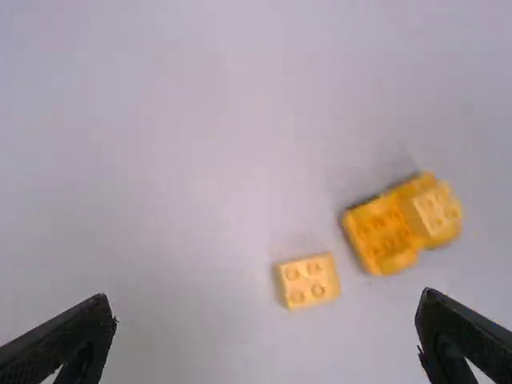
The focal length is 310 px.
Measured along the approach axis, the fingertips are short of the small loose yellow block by 0.10 m.
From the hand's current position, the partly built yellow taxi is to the right.
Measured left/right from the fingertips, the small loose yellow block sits 0.03 m to the right.
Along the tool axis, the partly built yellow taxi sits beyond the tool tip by 0.13 m.
